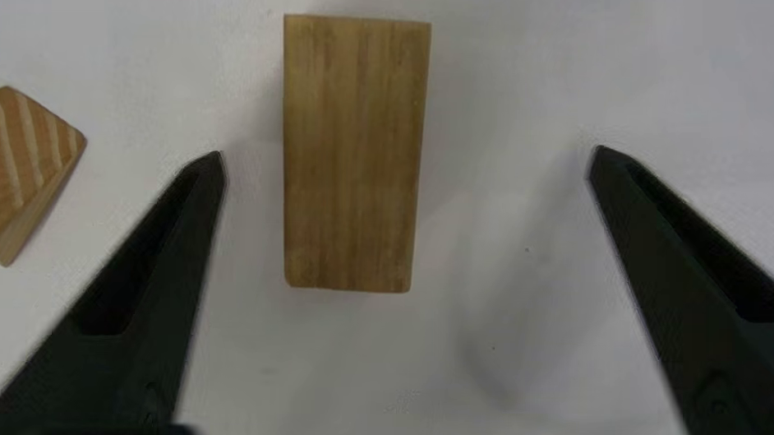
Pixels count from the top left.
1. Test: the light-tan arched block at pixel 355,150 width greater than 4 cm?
no
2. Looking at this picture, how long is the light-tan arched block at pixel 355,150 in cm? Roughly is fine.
6
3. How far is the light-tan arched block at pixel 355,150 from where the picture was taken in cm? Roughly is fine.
11
